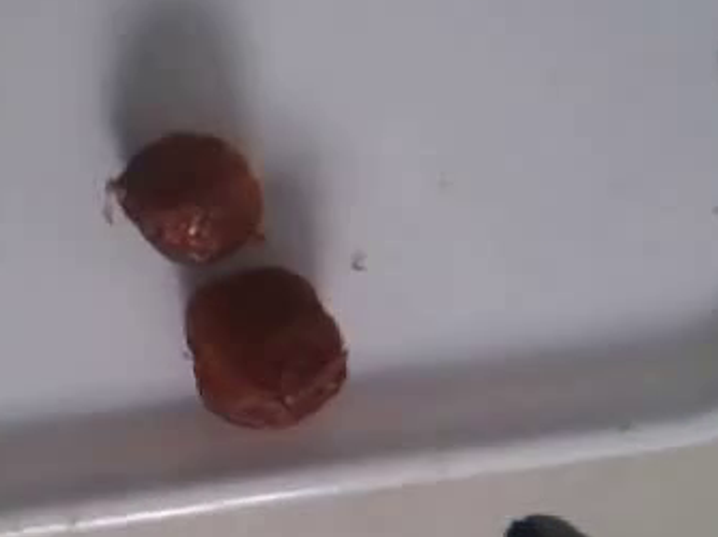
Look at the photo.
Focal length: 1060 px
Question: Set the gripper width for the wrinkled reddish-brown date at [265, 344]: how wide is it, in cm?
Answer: 2.5

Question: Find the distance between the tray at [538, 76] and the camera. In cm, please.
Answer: 18.4

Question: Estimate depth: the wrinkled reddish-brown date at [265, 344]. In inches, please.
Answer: 6.7

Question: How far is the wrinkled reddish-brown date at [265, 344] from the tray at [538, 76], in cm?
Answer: 6.7

